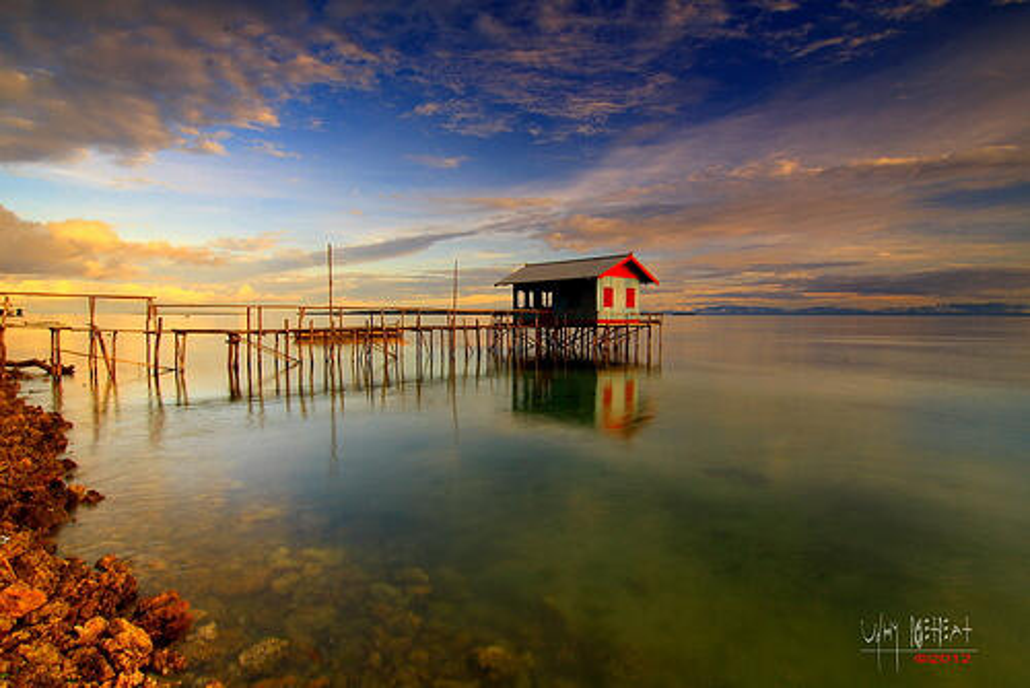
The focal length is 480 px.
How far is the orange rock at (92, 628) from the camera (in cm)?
458.6
